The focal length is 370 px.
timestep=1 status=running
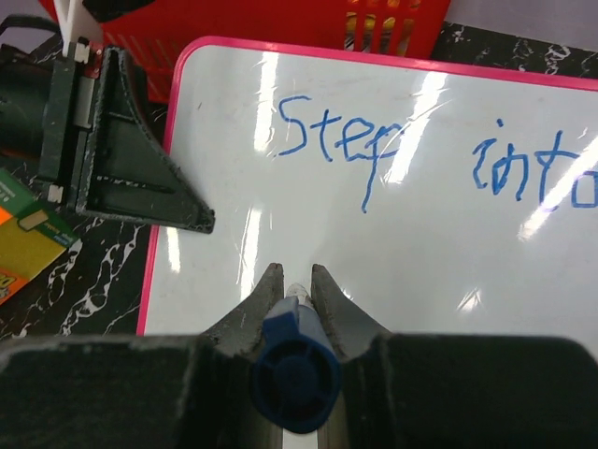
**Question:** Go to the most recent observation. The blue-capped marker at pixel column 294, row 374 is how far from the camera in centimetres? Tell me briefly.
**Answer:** The depth is 7 centimetres.

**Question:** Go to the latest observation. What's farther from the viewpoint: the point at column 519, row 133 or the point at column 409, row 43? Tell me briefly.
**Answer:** The point at column 409, row 43 sits farther back.

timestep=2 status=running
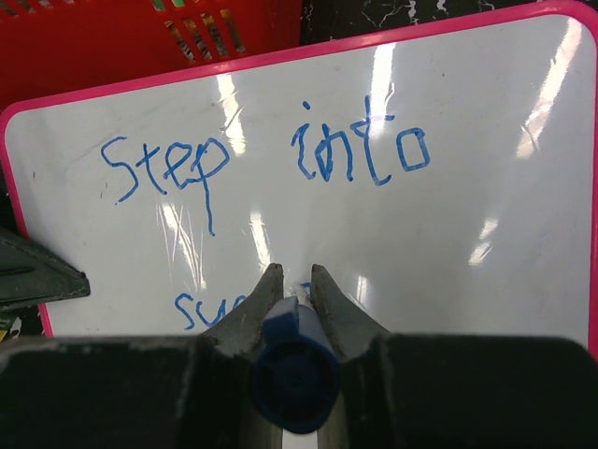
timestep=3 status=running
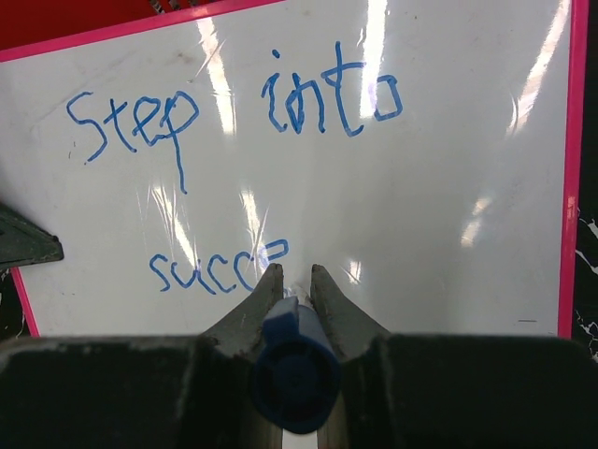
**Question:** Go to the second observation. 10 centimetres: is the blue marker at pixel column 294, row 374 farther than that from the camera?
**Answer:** no

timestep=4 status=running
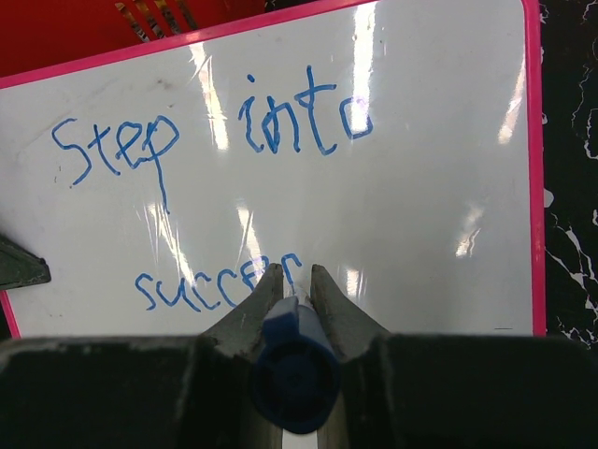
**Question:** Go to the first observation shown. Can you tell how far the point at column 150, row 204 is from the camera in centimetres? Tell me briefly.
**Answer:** Somewhere near 24 centimetres.

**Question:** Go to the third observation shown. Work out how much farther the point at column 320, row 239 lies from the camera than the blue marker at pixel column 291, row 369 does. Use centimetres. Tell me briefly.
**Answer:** It's 13 centimetres deeper.

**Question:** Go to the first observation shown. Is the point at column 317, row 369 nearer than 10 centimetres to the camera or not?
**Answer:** yes

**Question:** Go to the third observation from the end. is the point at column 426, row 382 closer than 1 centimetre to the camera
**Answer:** no

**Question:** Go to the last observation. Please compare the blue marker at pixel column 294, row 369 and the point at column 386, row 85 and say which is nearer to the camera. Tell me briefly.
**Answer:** The blue marker at pixel column 294, row 369 sits closer.

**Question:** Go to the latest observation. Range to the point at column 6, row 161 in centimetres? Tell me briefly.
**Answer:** Its depth is about 23 centimetres.

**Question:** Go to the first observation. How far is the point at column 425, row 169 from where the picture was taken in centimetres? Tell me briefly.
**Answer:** Its depth is about 22 centimetres.

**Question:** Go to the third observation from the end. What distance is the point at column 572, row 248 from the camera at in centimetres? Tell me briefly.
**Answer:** 18 centimetres from the camera.

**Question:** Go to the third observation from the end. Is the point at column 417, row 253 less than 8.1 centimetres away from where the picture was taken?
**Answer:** no

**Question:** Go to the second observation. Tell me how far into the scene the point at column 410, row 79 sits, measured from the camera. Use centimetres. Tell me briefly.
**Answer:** It's about 18 centimetres away.

